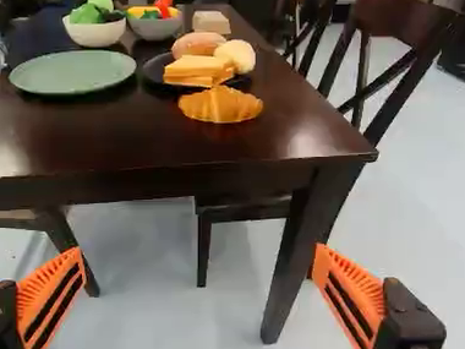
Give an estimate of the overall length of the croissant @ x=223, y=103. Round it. about 14 centimetres
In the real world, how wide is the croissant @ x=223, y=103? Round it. about 6 centimetres
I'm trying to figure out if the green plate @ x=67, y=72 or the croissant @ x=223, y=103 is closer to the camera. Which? the croissant
